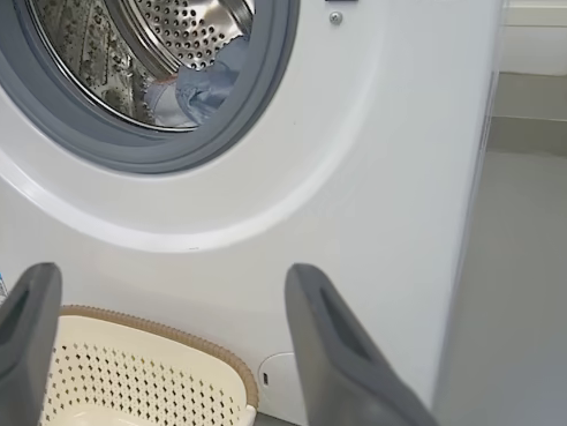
From the viewpoint of this shot, is the spot at (256, 239) under 68 cm away?
Answer: yes
At what distance from the camera does the basket at (224, 385) appear? Use centimetres.
Answer: Roughly 53.4 cm from the viewpoint.
Checking: how far is the spot at (507, 147) from my camera right now? Use centimetres.
Answer: It's roughly 109.6 cm from the lens.
What's the spatial distance between the spot at (557, 165) and the basket at (224, 385)? Use centimetres.
Answer: About 81.2 cm, straight-line.
Guess how far the spot at (197, 269) is from the lens. Use centimetres.
Answer: Roughly 52.3 cm from the viewpoint.
What distance is there between the spot at (507, 147) and the spot at (256, 239)? Use centimetres.
Answer: That's roughly 75.0 cm.
